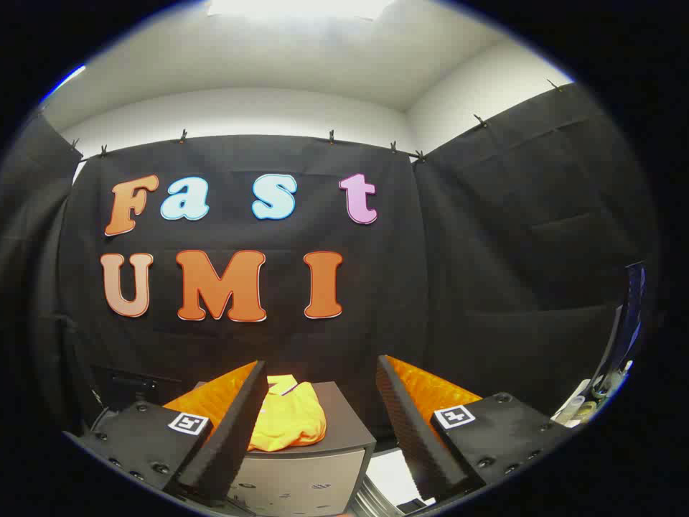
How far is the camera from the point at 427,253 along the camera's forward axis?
1322 mm

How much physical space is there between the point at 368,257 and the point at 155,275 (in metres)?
1.03

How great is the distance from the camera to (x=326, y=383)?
0.60 m

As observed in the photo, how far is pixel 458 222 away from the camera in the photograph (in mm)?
1130

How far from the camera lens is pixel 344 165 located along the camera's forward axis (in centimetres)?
126.8

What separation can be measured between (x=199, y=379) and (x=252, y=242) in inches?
30.24

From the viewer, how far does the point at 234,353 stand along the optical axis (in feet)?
2.78

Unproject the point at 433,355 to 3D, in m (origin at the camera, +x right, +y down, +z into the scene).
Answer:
(0.511, 0.602, 1.140)

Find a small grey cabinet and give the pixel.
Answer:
(313, 467)

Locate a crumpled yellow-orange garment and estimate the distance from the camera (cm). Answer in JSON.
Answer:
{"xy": [288, 420], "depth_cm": 37.2}

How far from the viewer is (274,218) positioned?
41.58 inches

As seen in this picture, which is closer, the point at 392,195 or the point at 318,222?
the point at 318,222

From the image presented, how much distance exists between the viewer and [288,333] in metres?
0.96

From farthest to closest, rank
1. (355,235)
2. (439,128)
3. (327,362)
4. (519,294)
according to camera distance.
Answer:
(439,128) > (355,235) > (327,362) > (519,294)

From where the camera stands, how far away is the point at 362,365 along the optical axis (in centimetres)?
105.5

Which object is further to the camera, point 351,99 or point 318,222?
point 351,99

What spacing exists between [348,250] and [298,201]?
0.38 meters

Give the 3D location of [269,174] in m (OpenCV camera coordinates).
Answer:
(-0.376, -0.506, 1.102)

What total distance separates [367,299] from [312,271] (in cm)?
31.6
